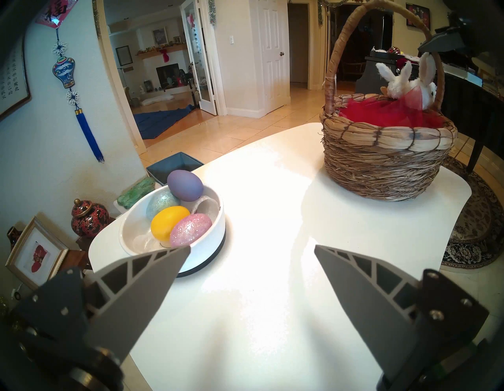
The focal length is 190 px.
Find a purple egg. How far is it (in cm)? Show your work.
Position in the image: (193, 226)
Edges: (170, 242), (208, 216)
Apparent size = sqrt((208 - 170)^2 + (242 - 216)^2) = 46 px
Physical size ≈ 5.3 cm
Depth = focal length * physical size / apparent size = 190 * 5.3 / 46 = 21.9 cm
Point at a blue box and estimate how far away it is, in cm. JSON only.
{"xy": [181, 160], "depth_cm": 159.9}
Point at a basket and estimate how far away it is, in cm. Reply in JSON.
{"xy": [380, 163], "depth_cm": 24.8}
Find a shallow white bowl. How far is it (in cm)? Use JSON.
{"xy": [137, 240], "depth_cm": 24.5}
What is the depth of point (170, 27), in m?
3.97
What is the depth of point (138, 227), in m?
0.26
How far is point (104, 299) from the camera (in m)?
0.06
